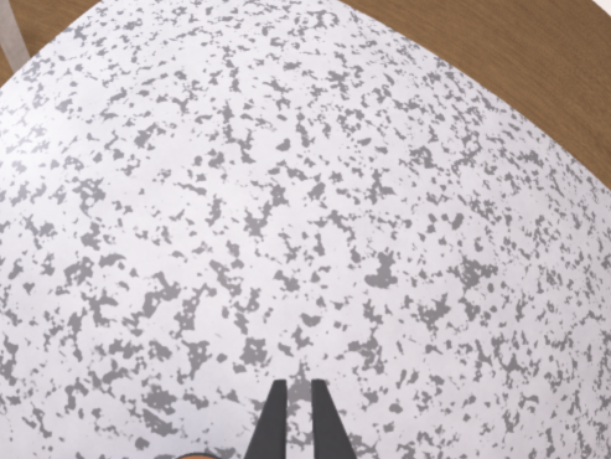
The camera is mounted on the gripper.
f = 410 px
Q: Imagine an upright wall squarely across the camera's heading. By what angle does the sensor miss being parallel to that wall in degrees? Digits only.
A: 64
